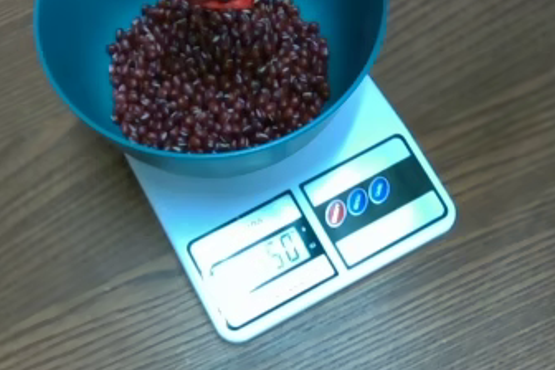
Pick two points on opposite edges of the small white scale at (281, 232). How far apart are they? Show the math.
Actual size: about 15.1 cm
Edges: (178, 255), (409, 132)
Size in pixels = sqrt((409 - 178)^2 + (255 - 132)^2) = 262 px
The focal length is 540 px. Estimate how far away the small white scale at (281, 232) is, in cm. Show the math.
Distance = focal length * actual size / size in pixels = 540 * 15.1 / 262 = 31.1 cm
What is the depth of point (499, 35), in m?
0.351
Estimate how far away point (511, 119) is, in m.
0.334
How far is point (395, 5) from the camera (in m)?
0.364
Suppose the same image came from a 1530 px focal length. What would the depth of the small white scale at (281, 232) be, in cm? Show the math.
Distance = focal length * actual size / size in pixels = 1530 * 15.1 / 262 = 88.2 cm
